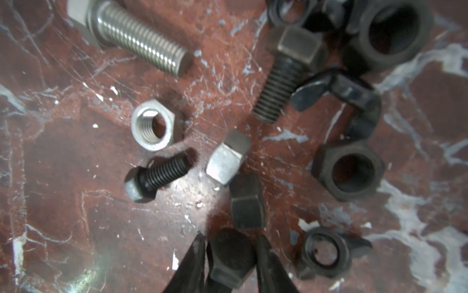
Which vertical direction in the frame gets the black hex-head steel screw at [143, 179] over to the hex nut at [153, 108]?
(1) up
(2) down
=> (1)
Does the width of the hex nut at [153, 108] exceed 5 cm?
(1) Yes
(2) No
=> (2)
